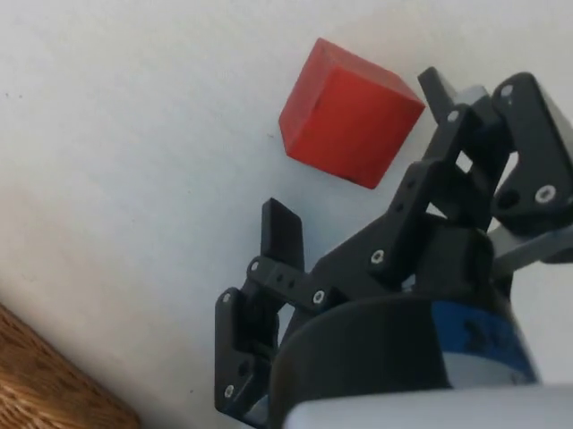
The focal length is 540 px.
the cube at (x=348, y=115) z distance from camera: 24.9 cm
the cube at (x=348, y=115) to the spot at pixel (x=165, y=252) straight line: 15.2 cm
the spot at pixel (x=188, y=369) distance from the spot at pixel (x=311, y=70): 23.4 cm
